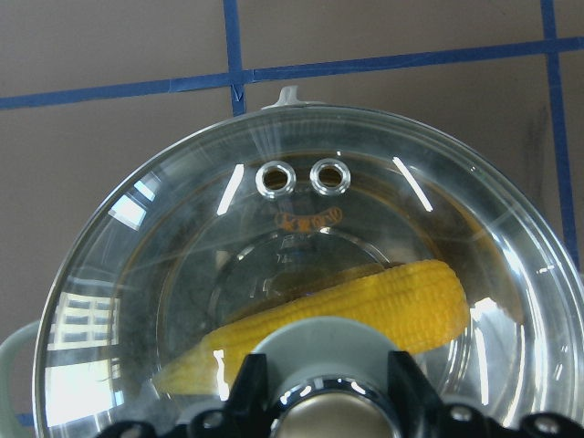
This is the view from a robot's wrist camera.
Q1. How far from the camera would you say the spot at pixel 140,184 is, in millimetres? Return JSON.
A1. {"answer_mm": 192}

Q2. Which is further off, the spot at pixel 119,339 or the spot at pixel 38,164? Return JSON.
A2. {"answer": "spot at pixel 38,164"}

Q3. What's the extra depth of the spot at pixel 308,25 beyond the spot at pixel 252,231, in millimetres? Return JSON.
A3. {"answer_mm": 52}

